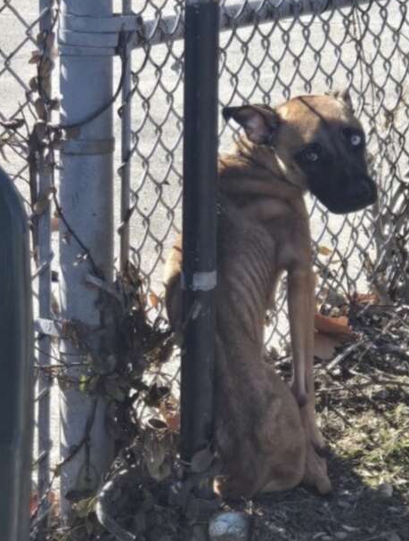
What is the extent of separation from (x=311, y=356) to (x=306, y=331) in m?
0.08

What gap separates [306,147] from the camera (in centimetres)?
405

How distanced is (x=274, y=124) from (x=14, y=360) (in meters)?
2.18

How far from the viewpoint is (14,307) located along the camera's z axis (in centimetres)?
206

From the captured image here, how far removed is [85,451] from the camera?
3.63m

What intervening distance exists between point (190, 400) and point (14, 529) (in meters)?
1.49

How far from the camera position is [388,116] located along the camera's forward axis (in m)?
4.96

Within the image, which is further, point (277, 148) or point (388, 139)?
point (388, 139)

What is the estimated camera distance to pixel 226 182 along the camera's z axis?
409 cm

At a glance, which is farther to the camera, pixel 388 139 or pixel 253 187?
pixel 388 139

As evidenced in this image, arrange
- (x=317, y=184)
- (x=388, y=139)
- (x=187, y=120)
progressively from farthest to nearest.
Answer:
(x=388, y=139)
(x=317, y=184)
(x=187, y=120)

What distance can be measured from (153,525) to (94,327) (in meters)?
0.54

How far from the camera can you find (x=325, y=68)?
11.0 metres

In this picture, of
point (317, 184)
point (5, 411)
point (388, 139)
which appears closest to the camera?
point (5, 411)

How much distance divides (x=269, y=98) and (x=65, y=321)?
1.36 metres

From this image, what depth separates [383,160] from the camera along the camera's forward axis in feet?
16.6

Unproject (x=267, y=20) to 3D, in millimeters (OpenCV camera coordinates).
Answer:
(192, -757, 4197)

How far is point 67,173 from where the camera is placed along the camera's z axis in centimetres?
353

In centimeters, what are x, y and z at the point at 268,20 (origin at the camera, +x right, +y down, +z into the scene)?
(20, -76, 422)

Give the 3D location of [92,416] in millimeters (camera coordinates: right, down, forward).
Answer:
(-294, 382, 3574)

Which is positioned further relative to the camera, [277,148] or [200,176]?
[277,148]

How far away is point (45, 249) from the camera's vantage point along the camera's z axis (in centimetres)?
360

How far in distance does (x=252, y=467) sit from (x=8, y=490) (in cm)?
168
